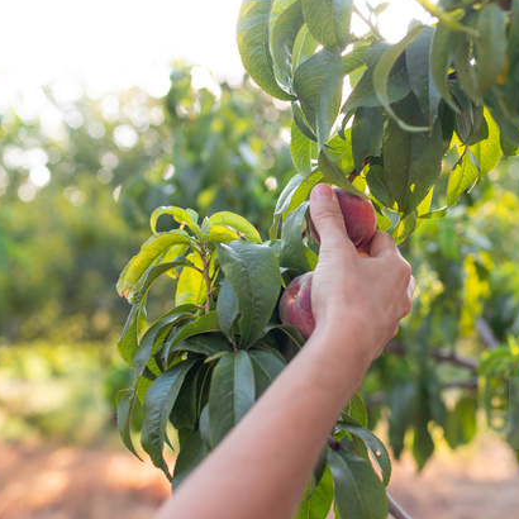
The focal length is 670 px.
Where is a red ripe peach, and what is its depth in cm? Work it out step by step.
Position in the image: (353, 219)
Endpoints: (333, 189), (371, 238)
Size in pixels = sqrt((371 - 333)^2 + (238 - 189)^2) = 62 px
Real size ≈ 5.4 cm
Depth = focal length * real size / size in pixels = 670 * 5.4 / 62 = 58.4 cm
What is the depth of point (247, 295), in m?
0.516
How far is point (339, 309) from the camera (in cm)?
48.8
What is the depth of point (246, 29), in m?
0.584
